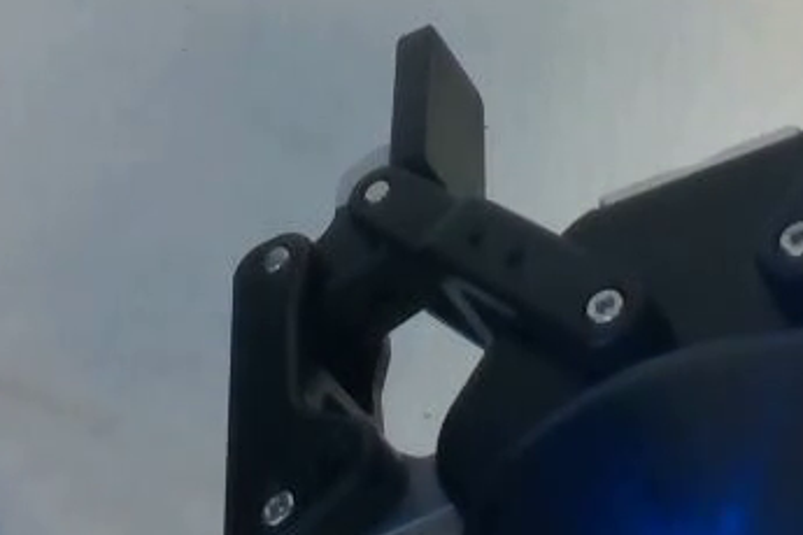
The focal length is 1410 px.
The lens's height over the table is 32 cm.
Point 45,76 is 0 cm above the table.
